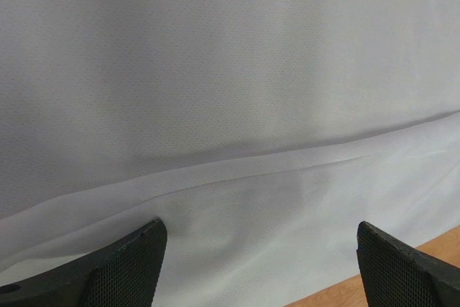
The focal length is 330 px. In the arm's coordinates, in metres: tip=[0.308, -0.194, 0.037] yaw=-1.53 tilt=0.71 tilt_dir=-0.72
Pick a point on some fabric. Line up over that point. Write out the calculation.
Fabric: at (206, 114)
Spot straight below the gripper: (233, 206)
Gap right in the picture ≈ -0.013 m
Gap up in the picture ≈ 0.049 m
Picture right, in the arm's axes = (cos(yaw), sin(yaw)) = (cos(-1.53), sin(-1.53)) = (0.041, -0.999)
Picture up, in the arm's axes = (-sin(yaw), cos(yaw)) = (0.999, 0.041)
Move = gap right × picture right + gap up × picture up = -0.013 × (0.041, -0.999) + 0.049 × (0.999, 0.041) = (0.048, 0.015) m
Goal = tip + move = (0.308, -0.194) + (0.048, 0.015) = (0.356, -0.179) m
Length of the move = √(0.048² + 0.015²) = 0.050 m
Lined up before the move (within 0.02 m)? 0.050 ≥ 0.02, so no
